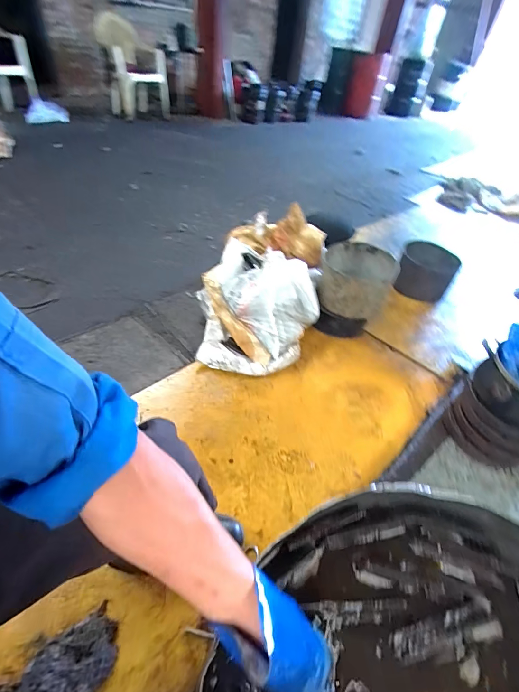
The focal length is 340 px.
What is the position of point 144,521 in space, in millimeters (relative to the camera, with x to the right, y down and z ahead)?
(-104, 159, 310)

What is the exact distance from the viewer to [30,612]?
2.169 feet

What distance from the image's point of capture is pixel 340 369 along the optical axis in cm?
126.4

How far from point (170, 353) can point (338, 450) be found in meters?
0.656

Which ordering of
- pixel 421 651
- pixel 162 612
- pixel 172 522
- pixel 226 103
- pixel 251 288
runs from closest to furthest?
pixel 172 522 → pixel 421 651 → pixel 162 612 → pixel 251 288 → pixel 226 103

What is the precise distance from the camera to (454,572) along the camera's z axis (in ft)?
1.575

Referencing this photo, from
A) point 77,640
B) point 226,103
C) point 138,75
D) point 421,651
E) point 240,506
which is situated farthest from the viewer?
point 226,103

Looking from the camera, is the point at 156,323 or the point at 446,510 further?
the point at 156,323

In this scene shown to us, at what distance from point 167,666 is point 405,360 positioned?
3.758 feet

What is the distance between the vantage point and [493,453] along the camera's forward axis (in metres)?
0.964

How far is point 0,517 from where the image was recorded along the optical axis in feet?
1.115

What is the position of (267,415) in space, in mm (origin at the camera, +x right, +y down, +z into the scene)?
(26, 216, 1072)

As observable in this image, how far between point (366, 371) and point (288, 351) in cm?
29.8

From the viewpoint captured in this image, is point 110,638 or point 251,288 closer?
point 110,638

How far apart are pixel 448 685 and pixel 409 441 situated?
70.6 centimetres

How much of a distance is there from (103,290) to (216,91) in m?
1.543

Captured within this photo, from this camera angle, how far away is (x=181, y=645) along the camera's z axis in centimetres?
67.1

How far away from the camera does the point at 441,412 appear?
1.099m

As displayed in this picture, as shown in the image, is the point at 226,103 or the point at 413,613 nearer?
the point at 413,613

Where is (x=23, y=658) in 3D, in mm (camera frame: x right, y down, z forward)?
(-425, 563, 616)

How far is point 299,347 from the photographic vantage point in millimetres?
1255

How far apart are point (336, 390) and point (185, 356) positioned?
54.4 centimetres

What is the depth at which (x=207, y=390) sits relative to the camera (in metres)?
1.130
